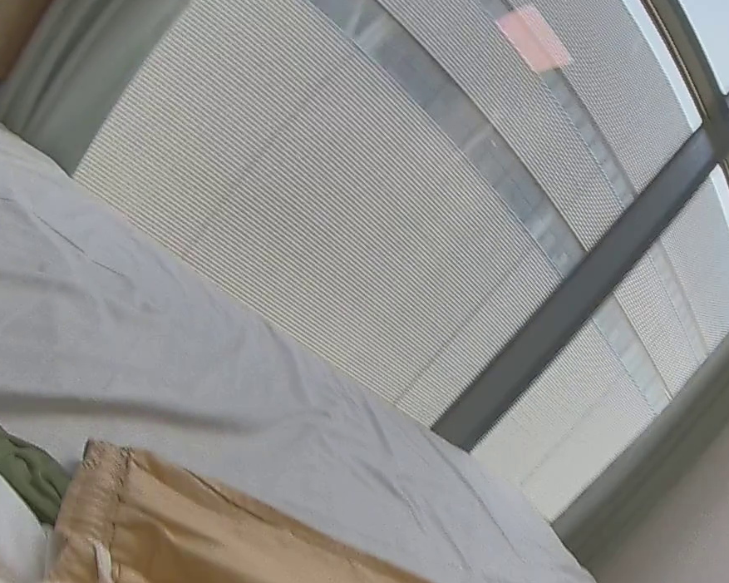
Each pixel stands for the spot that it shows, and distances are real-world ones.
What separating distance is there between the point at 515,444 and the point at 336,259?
0.925 meters

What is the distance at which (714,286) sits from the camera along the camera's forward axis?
5.109 ft

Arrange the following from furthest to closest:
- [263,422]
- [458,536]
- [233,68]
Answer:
[233,68] → [458,536] → [263,422]

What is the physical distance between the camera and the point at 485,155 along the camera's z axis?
1275mm

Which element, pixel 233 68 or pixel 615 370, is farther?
pixel 615 370

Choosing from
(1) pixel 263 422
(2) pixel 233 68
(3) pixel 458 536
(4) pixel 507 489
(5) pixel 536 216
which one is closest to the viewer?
(1) pixel 263 422

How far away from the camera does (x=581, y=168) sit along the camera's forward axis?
136.6 centimetres

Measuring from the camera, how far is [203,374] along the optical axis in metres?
0.534

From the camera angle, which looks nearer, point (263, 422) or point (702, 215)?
point (263, 422)

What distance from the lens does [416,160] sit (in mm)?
1228

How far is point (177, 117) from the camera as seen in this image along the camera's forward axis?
3.393ft

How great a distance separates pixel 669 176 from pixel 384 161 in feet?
3.485

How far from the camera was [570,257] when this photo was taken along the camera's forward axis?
56.75 inches

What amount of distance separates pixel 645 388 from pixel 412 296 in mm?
1113

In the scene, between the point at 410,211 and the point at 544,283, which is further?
the point at 544,283

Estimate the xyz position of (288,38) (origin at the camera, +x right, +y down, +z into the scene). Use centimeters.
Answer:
(-19.5, -64.7, 106.3)

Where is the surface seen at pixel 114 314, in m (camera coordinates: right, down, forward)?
(-0.311, 0.015, 0.505)

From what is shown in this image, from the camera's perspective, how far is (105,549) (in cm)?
16.5

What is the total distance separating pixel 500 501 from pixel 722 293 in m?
1.477

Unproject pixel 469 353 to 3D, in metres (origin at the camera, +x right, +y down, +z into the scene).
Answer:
(0.356, 0.201, 1.432)

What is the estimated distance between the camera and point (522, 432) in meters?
1.441

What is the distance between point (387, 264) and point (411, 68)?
54.8 cm

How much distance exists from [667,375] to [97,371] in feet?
6.489
